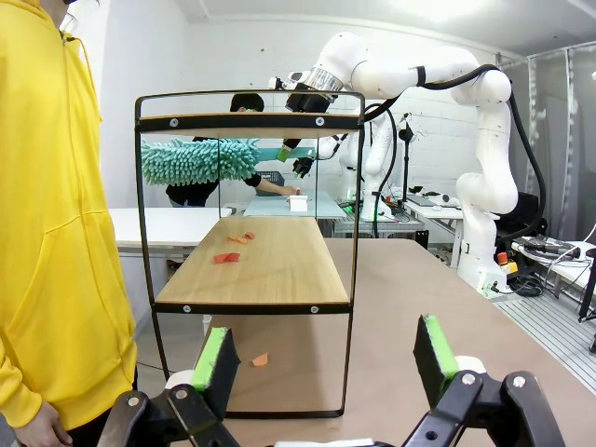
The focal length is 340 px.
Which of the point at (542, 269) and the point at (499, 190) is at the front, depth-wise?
Looks like the point at (499, 190).
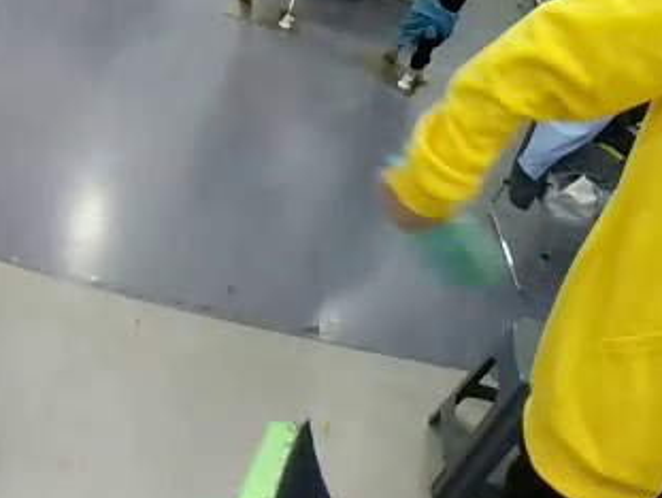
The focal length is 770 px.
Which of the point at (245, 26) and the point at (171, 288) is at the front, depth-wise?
Looks like the point at (171, 288).
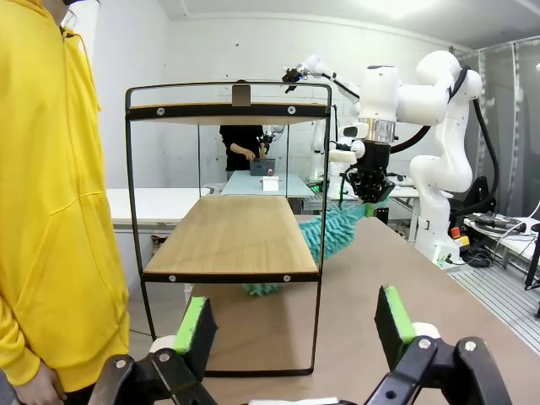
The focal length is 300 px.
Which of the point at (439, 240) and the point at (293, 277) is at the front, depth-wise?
Looks like the point at (293, 277).
